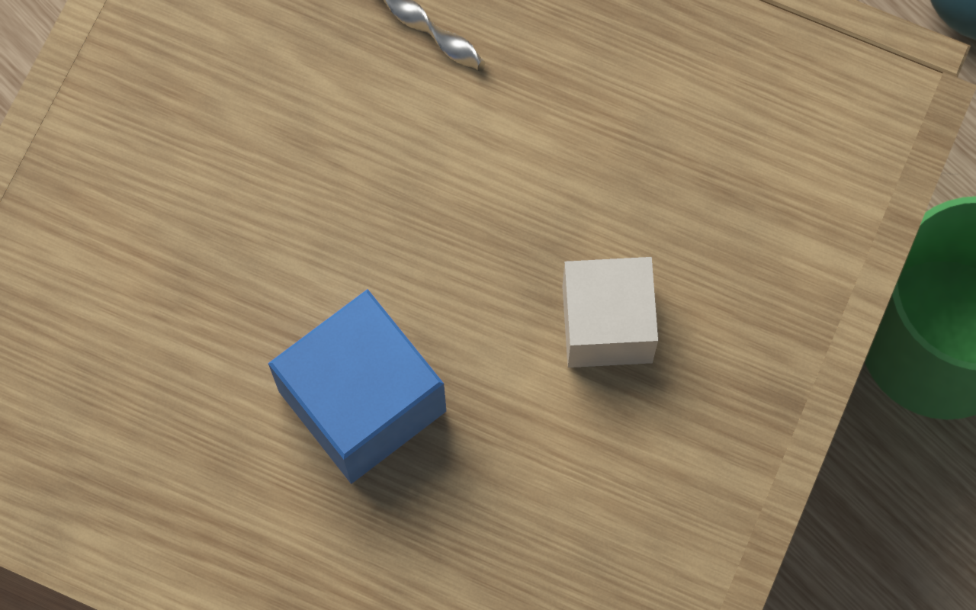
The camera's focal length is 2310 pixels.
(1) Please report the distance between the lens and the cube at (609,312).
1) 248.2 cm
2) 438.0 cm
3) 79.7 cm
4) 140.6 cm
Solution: 3
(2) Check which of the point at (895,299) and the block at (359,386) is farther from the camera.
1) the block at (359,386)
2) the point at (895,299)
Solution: 2
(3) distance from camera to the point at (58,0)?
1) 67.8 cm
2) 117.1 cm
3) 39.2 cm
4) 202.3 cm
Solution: 2
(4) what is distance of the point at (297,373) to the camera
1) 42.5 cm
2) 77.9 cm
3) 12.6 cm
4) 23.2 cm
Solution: 2
